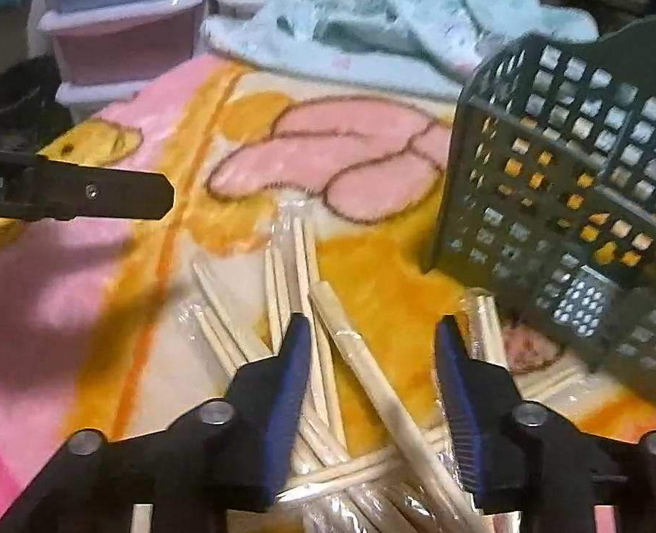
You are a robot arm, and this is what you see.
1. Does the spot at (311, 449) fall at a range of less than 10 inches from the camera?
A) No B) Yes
B)
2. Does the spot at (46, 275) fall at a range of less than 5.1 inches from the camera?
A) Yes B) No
B)
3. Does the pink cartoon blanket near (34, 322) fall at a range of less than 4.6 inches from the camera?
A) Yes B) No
B)
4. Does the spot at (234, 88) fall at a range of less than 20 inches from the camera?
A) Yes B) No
A)
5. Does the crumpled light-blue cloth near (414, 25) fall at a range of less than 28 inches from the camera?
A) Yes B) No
A)
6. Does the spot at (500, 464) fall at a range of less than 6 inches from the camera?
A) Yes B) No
A)
